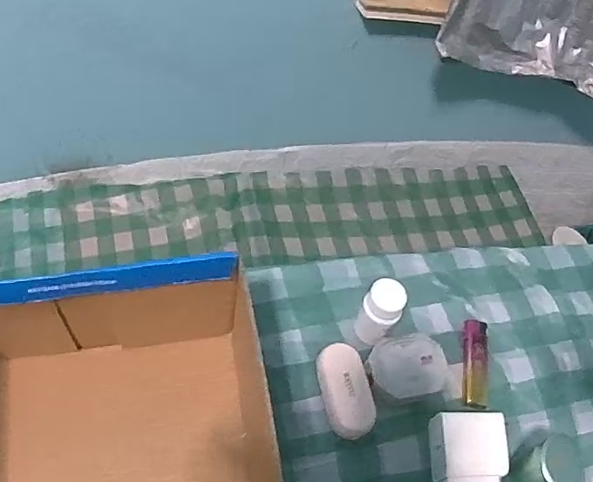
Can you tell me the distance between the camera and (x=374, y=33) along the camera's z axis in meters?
0.797

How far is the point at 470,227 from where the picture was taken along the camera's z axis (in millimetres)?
990

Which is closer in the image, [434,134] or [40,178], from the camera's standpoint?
[40,178]

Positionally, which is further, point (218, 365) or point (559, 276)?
point (559, 276)

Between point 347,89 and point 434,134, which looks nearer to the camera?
point 347,89

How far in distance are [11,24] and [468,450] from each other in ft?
2.379

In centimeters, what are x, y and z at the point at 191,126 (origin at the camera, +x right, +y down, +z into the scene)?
(-16.6, -19.3, 87.1)

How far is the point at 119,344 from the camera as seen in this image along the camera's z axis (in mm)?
395

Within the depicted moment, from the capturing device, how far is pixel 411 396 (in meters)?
0.395

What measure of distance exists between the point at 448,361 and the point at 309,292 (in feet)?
0.442

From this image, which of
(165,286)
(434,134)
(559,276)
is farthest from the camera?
(434,134)

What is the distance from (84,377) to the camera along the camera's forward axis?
1.251 feet

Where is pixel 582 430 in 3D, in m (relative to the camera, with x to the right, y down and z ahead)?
(0.274, 0.149, 0.421)

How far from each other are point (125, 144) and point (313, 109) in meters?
0.323

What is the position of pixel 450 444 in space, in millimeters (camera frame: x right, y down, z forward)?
(121, 140, 368)

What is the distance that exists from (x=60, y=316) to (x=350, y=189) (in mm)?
703

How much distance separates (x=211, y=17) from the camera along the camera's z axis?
71.4cm

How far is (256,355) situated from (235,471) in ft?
0.364

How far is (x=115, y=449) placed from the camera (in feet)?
1.153

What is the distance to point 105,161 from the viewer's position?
885mm

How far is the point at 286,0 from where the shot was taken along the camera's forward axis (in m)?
0.720

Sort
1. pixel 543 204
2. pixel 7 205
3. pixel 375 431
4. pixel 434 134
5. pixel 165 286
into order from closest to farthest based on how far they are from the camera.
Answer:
pixel 165 286, pixel 375 431, pixel 7 205, pixel 434 134, pixel 543 204

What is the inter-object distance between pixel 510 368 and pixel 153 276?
32.0 centimetres
